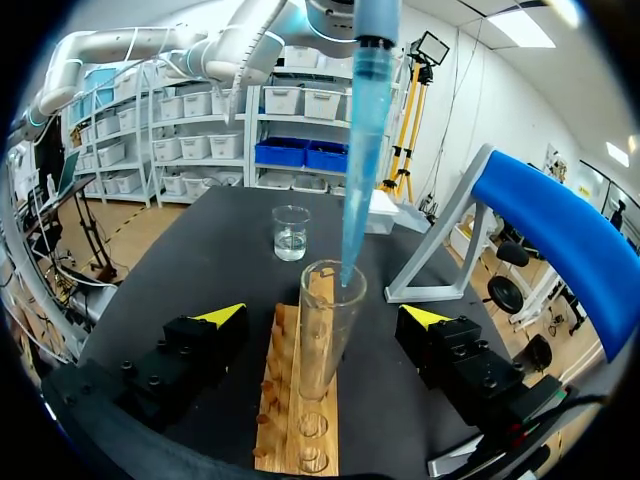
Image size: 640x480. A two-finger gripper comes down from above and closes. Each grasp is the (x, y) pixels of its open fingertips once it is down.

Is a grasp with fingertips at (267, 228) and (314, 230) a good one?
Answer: Yes

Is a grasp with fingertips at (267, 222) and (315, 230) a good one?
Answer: Yes

